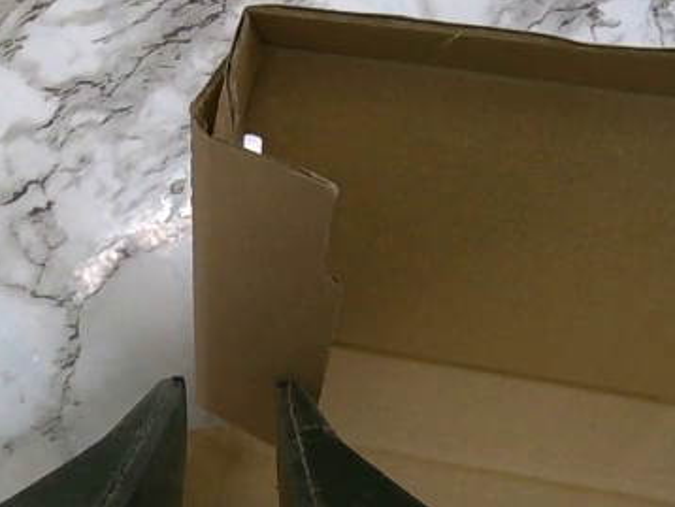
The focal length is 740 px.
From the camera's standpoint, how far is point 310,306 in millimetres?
130

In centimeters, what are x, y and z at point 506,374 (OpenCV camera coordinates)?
(4.2, 3.1, 18.9)

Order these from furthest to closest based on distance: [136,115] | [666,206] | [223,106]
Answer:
[136,115], [666,206], [223,106]

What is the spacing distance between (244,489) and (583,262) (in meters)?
0.098

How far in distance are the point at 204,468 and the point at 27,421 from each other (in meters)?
0.046

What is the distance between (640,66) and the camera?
132mm

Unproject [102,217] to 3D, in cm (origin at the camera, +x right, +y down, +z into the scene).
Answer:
(-6.2, -1.0, 19.2)

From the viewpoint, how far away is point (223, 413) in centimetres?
15.7

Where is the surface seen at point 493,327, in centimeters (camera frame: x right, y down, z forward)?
(3.6, 1.7, 17.6)

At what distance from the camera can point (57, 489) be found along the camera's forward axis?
0.086 meters

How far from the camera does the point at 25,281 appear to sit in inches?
7.10

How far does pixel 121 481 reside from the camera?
89 mm

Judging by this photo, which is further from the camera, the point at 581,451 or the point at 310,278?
the point at 581,451

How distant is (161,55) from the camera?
0.689 feet

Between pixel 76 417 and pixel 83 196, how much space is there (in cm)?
5.8

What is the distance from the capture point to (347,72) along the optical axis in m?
0.135

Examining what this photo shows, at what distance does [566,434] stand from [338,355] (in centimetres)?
6.1

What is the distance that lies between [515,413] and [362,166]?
3.18 inches

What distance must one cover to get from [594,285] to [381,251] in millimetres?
47

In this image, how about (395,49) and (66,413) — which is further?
(66,413)

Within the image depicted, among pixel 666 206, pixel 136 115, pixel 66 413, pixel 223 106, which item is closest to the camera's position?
pixel 223 106

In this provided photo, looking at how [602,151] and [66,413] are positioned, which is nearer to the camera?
[602,151]

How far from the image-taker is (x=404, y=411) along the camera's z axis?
0.186 metres
